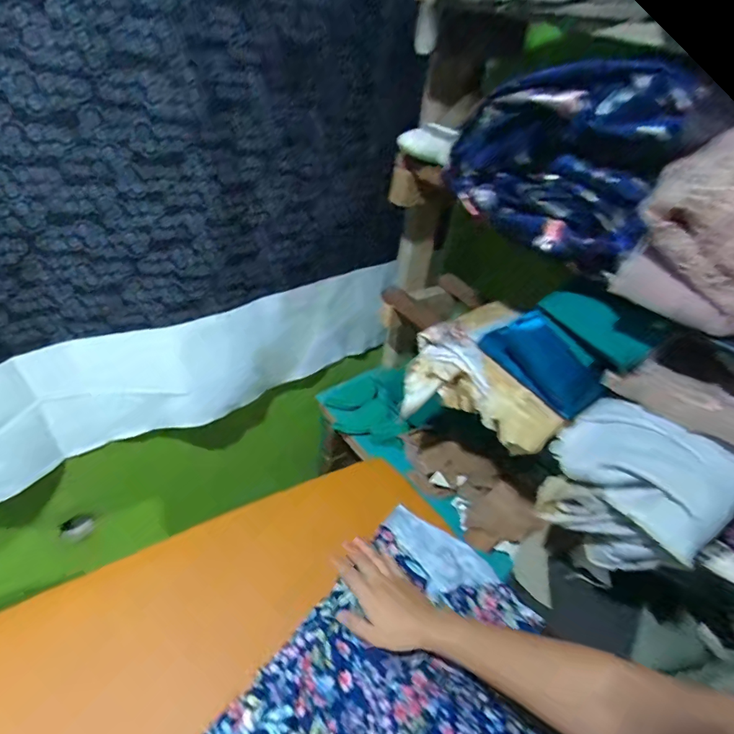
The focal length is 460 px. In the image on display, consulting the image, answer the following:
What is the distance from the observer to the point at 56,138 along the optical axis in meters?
0.52

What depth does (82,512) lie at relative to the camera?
90.4 centimetres

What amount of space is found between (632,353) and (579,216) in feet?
0.57

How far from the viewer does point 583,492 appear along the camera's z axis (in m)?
0.56

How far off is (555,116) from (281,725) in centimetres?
71.4

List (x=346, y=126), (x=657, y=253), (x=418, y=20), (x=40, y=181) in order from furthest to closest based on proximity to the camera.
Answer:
(x=346, y=126), (x=418, y=20), (x=40, y=181), (x=657, y=253)

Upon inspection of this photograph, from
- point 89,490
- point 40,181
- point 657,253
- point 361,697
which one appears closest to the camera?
point 657,253

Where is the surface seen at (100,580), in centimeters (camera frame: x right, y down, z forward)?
(-39.0, 31.2, 66.6)

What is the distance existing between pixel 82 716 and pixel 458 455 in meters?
0.69

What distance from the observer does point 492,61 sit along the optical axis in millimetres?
755

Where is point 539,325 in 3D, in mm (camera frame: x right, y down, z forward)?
(224, -54, 593)

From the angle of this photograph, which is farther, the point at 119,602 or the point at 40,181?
the point at 119,602

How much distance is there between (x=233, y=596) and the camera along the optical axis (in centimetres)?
73.0

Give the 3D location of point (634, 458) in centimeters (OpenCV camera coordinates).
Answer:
(29.2, 10.0, 49.7)

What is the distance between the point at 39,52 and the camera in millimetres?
474

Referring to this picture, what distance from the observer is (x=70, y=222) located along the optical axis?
1.911 ft

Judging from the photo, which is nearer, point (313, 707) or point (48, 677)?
point (313, 707)

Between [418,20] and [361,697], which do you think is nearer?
[361,697]

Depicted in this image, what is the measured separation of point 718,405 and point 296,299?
0.67 meters

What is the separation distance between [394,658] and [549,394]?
1.211 feet

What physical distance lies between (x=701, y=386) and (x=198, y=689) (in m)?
0.79

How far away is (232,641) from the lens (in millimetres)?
713

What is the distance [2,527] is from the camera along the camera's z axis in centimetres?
82.6
